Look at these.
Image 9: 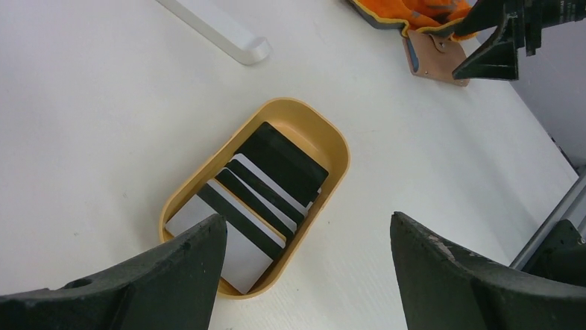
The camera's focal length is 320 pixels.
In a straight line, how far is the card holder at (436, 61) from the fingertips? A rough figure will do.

It's 43 centimetres.

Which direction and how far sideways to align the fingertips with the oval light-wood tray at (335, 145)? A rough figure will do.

Probably 3 centimetres to the right.

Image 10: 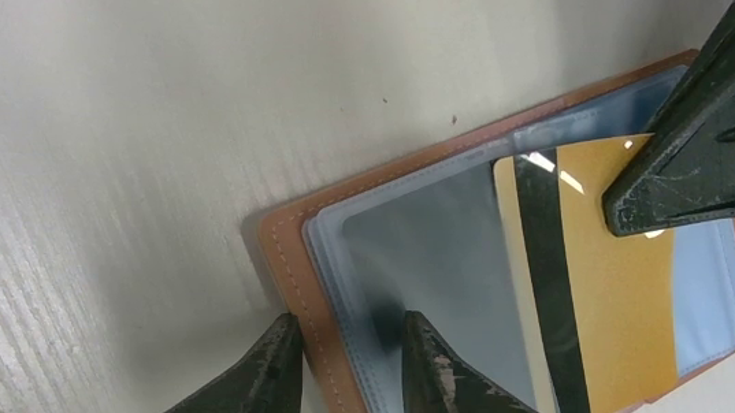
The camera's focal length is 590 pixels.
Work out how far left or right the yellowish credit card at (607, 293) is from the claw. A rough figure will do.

Looks like 8 centimetres to the right.

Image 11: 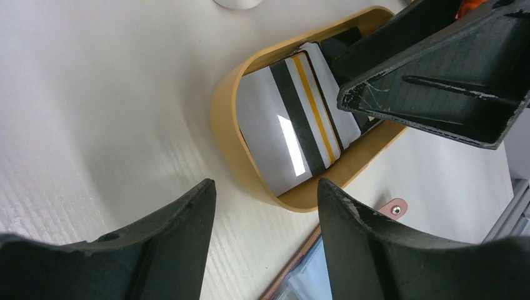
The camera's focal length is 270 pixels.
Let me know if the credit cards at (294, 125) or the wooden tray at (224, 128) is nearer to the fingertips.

It's the wooden tray.

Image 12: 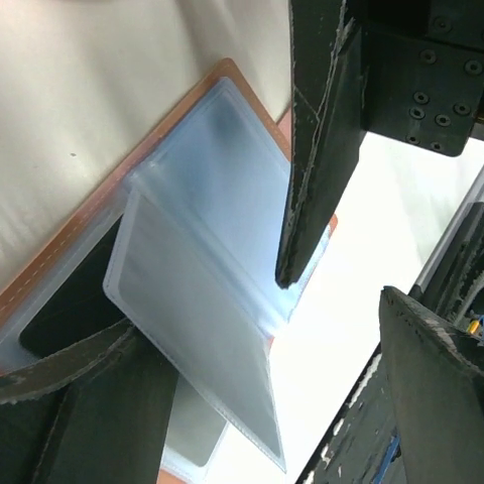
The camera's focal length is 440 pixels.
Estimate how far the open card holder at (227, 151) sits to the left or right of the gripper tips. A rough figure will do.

Should be 2 centimetres to the left.

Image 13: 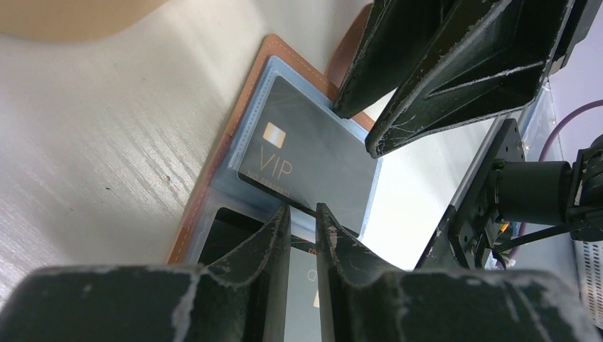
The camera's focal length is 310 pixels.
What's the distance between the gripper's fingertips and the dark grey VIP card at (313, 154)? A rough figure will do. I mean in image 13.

3 centimetres.

